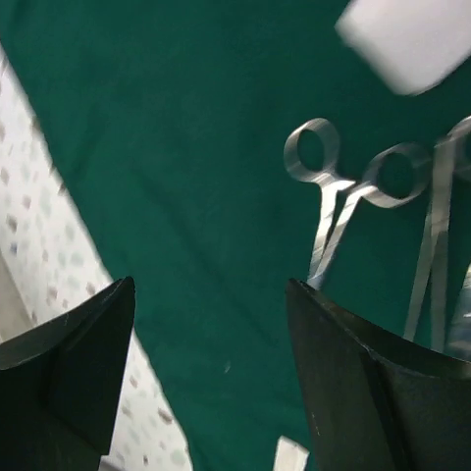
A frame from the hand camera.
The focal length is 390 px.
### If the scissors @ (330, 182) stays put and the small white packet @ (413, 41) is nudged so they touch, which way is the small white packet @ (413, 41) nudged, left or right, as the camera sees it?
left

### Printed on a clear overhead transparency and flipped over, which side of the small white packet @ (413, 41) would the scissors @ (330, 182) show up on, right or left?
right

